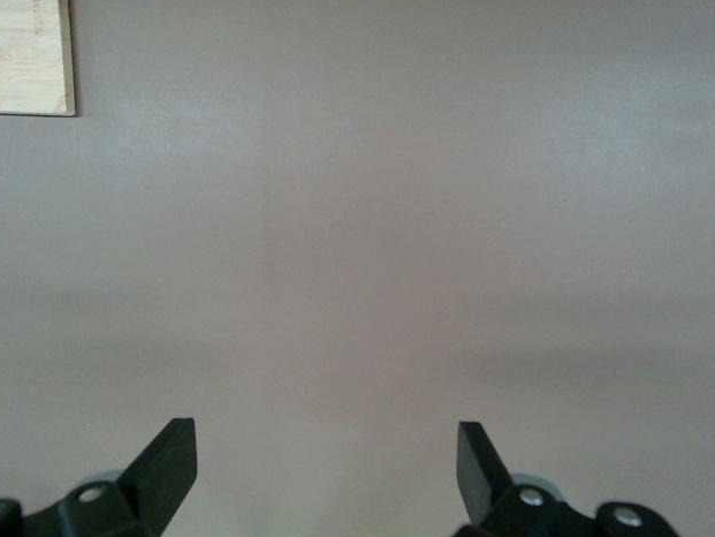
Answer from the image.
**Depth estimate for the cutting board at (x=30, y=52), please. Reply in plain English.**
The cutting board at (x=30, y=52) sits about 0.529m away.

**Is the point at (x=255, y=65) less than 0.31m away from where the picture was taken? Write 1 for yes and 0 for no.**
0

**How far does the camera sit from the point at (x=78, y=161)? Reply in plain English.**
0.560m.

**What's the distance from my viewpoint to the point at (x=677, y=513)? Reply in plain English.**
Maybe 0.599m.

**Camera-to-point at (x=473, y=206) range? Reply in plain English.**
Estimated at 0.546m.

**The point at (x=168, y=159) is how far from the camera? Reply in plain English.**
That's 0.555m.

